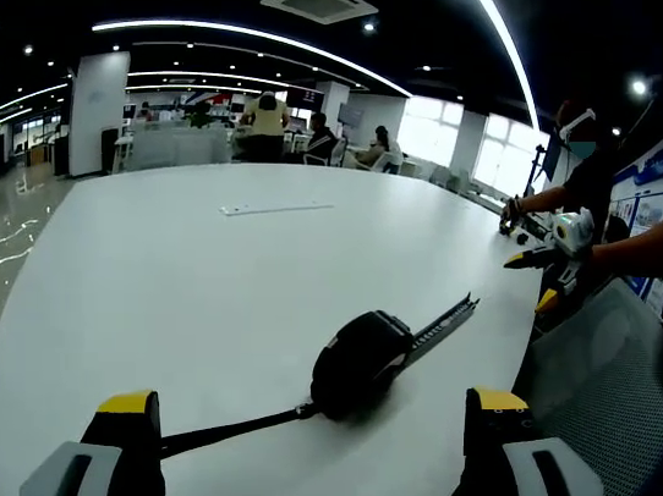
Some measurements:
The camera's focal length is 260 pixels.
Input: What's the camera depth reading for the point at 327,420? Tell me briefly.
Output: Measured from the camera, the point at 327,420 is 7.3in away.
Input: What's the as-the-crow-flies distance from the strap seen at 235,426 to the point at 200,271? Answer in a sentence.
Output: The estimated distance from the point at 200,271 to the strap seen at 235,426 is 9.2in.
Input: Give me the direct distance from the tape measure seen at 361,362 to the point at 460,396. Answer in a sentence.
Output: The direct distance between the tape measure seen at 361,362 and the point at 460,396 works out to 6.2in.
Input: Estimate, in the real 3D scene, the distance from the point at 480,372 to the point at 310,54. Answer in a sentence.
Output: The estimated distance from the point at 310,54 to the point at 480,372 is 244.9in.
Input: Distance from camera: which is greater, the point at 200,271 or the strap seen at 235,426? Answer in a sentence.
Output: Depth comparison of the point at 200,271 and the strap seen at 235,426: the farther is the point at 200,271.
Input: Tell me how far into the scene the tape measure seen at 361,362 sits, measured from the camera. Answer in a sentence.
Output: The range from the camera to the tape measure seen at 361,362 is 6.6in.
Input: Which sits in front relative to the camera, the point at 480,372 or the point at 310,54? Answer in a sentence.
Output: Between the point at 310,54 and the point at 480,372, the nearer to the camera turns out to be the point at 480,372.
